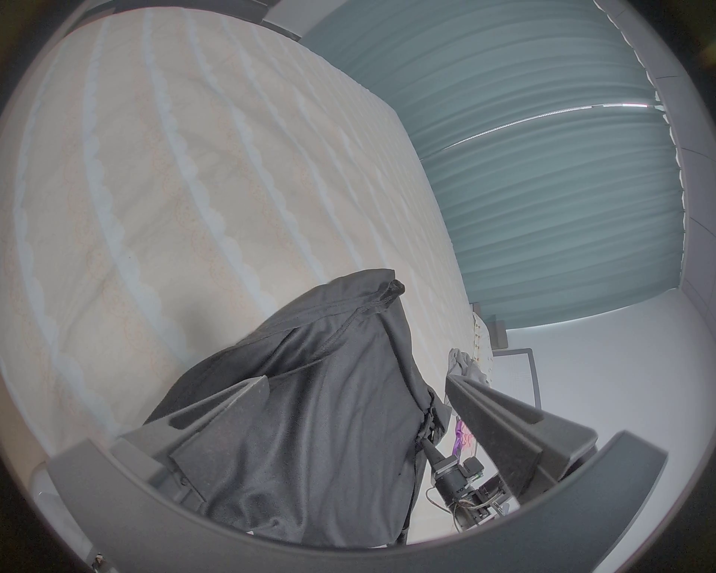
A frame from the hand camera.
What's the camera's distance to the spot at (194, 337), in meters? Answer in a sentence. The distance between the lens and the spot at (194, 337) is 0.112 m.
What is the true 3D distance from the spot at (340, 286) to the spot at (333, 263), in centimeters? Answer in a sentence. The 3D distance between the spot at (340, 286) and the spot at (333, 263) comes to 3.4 cm.
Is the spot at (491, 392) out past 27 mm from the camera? Yes
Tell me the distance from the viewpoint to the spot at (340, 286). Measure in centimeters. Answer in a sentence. The z-distance from the camera to the spot at (340, 286) is 23.1 cm.
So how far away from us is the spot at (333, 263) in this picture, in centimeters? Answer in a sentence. From the viewpoint of this photo, the spot at (333, 263) is 24.4 cm away.
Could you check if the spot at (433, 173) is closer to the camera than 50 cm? No
